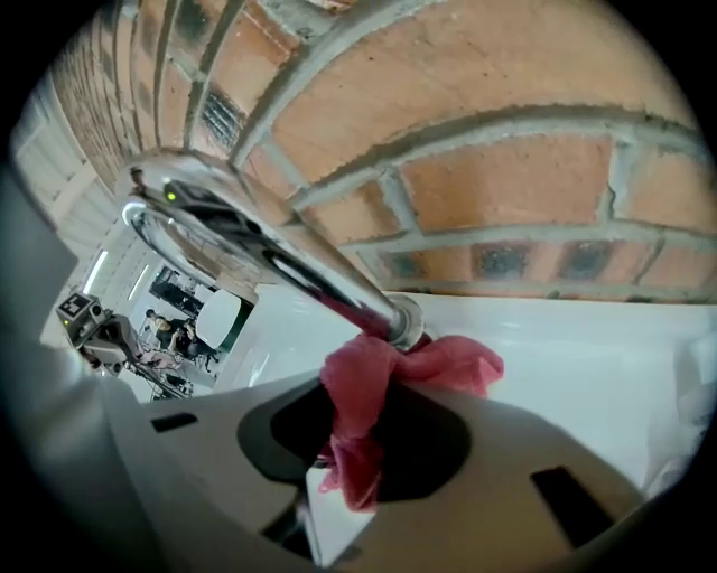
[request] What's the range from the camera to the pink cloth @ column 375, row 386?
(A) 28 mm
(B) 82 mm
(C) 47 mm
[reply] (B)
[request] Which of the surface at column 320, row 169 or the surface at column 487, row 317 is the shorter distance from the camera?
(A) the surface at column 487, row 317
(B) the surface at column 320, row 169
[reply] (B)
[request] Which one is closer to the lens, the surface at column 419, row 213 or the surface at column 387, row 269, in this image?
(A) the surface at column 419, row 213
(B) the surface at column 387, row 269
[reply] (A)
